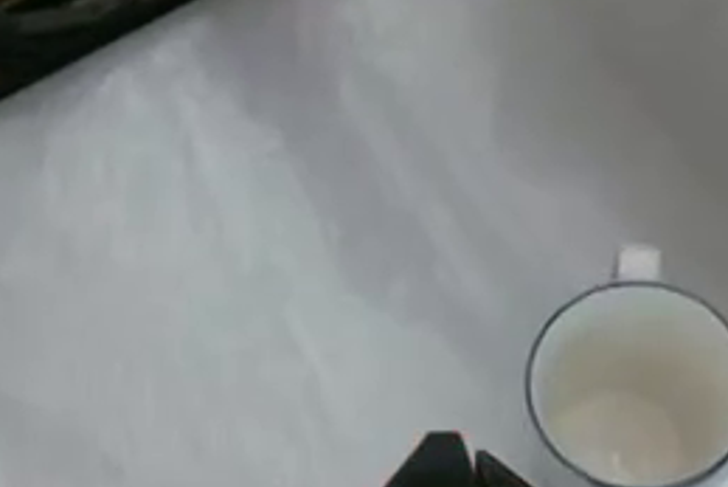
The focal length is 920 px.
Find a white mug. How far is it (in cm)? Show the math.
Pixel: (639, 375)
Opposite edges: (560, 308), (717, 465)
Size in pixels = √((717 - 560)² + (465 - 308)²) = 222 px
Physical size ≈ 8.2 cm
Depth = focal length × physical size / size in pixels = 920 × 8.2 / 222 = 34.0 cm
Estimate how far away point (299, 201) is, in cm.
52.9
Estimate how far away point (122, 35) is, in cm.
60.2
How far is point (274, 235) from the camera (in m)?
0.52
